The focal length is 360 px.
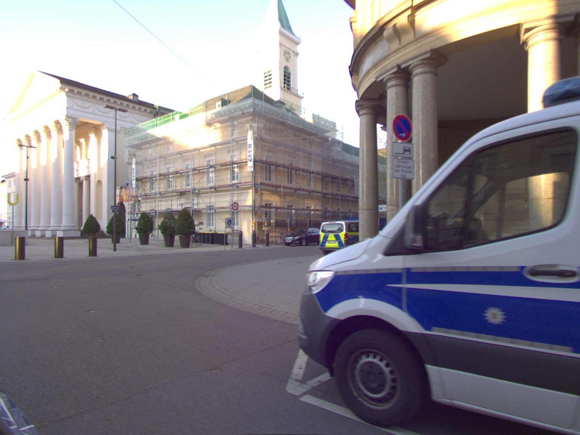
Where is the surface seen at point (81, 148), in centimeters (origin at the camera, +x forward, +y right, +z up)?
(5578, -3256, 1048)

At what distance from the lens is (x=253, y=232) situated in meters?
27.3

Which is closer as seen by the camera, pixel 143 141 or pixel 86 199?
pixel 143 141

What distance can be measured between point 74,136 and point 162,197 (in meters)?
16.0

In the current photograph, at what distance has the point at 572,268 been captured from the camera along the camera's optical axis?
80.8 inches

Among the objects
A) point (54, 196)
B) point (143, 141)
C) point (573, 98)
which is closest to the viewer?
point (573, 98)

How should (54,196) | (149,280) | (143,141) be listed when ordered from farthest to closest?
(54,196) → (143,141) → (149,280)

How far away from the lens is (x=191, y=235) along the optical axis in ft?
92.2

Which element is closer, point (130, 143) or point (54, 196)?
point (130, 143)

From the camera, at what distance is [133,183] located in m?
43.5

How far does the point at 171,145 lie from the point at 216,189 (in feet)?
33.1

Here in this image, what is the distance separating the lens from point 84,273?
484 inches

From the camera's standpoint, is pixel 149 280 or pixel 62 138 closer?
pixel 149 280

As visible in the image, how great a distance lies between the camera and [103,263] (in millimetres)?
15796

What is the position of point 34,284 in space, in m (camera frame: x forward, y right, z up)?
(9.69, -6.93, -1.77)

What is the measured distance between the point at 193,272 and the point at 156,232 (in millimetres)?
23315

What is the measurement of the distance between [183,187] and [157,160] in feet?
16.0

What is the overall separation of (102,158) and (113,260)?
3858 cm

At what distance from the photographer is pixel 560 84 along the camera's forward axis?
241 centimetres

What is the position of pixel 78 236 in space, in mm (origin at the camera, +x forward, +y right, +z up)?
(45487, -26941, -2345)

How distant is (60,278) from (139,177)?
148 ft

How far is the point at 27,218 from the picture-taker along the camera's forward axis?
54.5 m

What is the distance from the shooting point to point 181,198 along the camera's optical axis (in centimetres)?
3861
